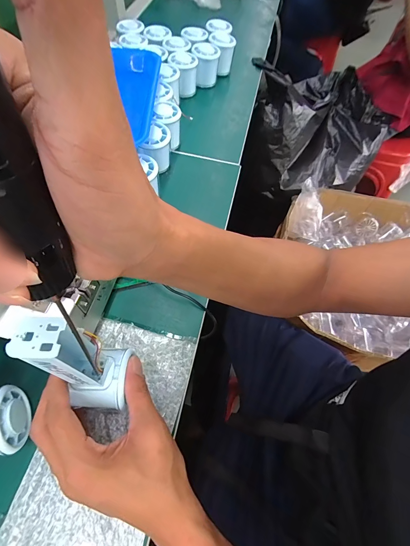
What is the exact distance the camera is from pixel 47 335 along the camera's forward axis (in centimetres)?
17.3

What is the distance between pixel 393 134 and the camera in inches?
36.57

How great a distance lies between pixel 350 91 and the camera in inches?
34.87

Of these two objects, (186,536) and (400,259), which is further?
(400,259)

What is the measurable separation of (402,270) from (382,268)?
0.02 metres

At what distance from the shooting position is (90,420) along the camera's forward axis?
0.28 m

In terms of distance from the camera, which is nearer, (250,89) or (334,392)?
(334,392)

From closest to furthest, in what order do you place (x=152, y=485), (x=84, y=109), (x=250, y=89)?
(x=84, y=109)
(x=152, y=485)
(x=250, y=89)

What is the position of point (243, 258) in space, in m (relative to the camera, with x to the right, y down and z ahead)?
(0.028, -0.011, 0.205)

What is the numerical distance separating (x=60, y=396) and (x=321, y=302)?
10.20 inches

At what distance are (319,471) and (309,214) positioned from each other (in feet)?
1.85

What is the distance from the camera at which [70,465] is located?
20.3 centimetres

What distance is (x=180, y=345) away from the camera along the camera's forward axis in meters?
0.32

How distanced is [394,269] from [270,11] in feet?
3.01

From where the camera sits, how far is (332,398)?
431 millimetres

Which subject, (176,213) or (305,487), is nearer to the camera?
(176,213)

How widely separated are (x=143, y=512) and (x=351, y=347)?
1.593 ft

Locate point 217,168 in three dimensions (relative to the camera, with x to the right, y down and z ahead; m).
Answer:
(0.022, -0.180, 0.476)

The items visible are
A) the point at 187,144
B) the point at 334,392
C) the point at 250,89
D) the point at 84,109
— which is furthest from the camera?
the point at 250,89

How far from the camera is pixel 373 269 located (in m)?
0.25

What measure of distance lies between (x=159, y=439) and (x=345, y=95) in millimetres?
1101

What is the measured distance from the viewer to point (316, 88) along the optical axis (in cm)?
86.0

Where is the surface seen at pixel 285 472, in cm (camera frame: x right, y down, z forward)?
(11.0, 27.6, 38.0)
